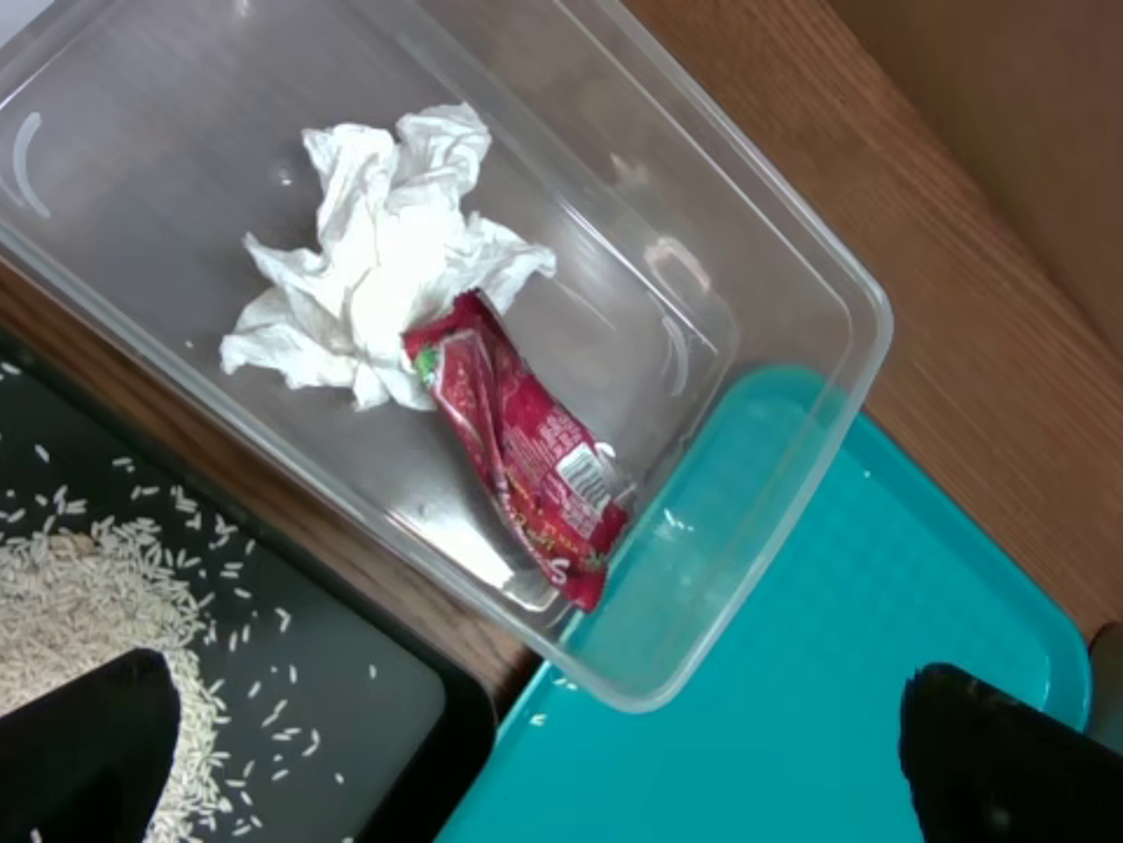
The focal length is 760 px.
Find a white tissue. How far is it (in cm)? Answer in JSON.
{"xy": [408, 256], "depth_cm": 27.6}
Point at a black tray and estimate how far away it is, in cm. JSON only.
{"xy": [403, 722], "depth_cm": 31.7}
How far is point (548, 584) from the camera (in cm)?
33.6
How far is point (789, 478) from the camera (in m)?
0.276
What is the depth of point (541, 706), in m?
0.338
